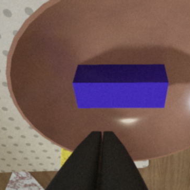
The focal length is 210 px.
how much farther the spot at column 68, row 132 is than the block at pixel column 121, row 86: 54 mm
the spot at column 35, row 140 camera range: 294 mm
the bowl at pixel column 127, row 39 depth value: 174 mm
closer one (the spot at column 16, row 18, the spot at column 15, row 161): the spot at column 16, row 18
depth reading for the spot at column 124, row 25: 165 mm
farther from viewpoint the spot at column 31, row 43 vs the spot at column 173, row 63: the spot at column 173, row 63
